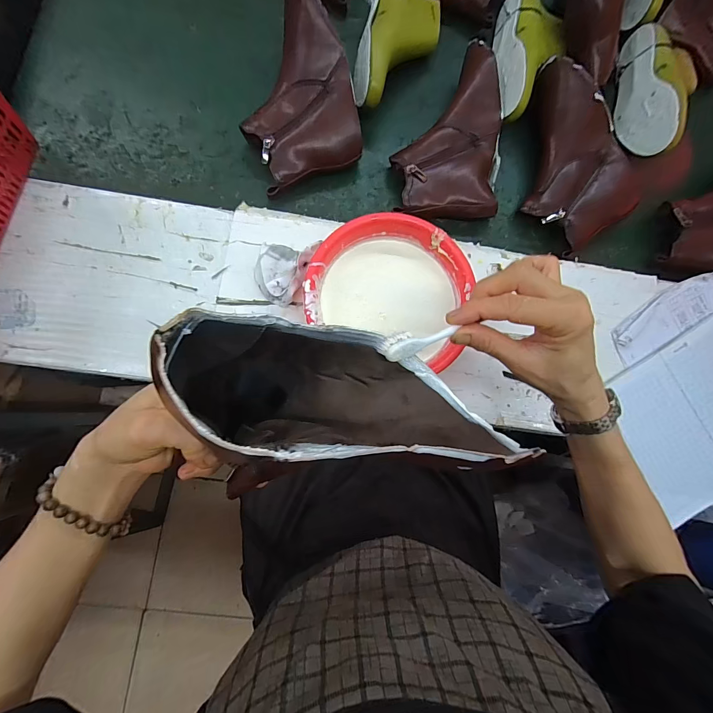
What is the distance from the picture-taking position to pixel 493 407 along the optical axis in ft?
1.462

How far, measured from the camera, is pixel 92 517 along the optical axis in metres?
0.254

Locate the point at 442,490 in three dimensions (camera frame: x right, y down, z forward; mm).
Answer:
(116, 181, 457)

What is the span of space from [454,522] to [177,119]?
0.699m

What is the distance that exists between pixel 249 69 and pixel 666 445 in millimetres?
835

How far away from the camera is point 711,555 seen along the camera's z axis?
52.2 cm

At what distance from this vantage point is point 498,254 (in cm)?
47.1

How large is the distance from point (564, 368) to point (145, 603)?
1.350m

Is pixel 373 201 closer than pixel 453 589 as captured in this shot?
No

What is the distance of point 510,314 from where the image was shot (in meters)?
0.253

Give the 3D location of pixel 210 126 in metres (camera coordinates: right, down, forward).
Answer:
(-0.220, -0.346, 0.509)

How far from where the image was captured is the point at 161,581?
1074mm

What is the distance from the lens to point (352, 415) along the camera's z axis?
0.248m

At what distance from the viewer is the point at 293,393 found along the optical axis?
254mm

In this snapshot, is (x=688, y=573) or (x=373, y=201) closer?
(x=688, y=573)

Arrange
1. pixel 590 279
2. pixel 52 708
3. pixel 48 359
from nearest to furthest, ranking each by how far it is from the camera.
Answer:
pixel 52 708 < pixel 48 359 < pixel 590 279

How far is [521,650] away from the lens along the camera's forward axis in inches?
8.22

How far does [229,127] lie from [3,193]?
0.295 metres

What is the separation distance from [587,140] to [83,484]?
0.708 metres

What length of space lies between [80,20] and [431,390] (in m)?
0.767

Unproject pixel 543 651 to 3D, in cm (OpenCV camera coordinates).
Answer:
(11.6, 18.3, 20.9)

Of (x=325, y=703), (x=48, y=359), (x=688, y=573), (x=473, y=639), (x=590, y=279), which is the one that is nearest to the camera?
(x=325, y=703)

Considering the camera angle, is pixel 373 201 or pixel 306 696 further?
pixel 373 201
